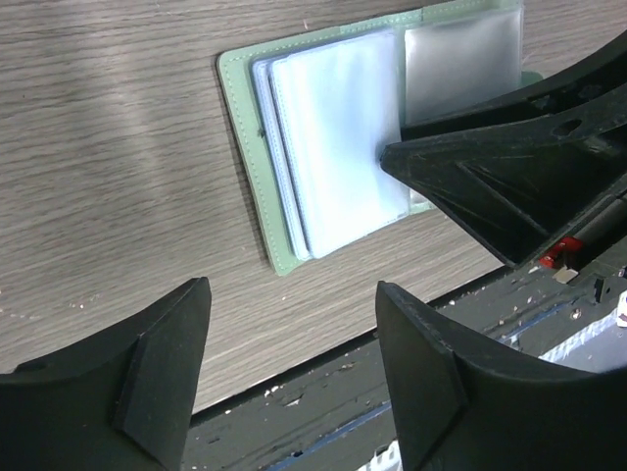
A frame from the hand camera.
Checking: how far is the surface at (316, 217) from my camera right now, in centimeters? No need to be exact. 21 cm.
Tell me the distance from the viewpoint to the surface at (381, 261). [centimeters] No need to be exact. 25 cm.
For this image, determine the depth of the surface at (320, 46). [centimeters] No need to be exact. 18 cm.
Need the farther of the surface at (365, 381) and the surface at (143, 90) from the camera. The surface at (365, 381).
